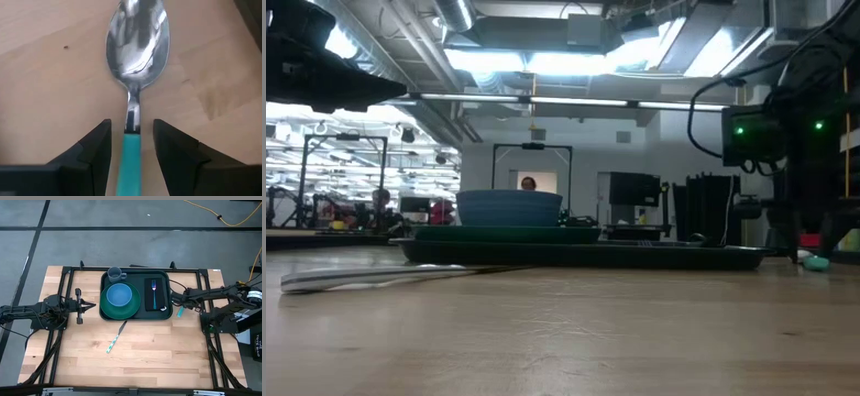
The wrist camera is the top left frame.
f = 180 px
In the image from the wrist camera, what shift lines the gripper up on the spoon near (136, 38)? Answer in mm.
left 0 / up 51
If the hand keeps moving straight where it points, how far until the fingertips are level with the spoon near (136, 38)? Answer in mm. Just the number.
18
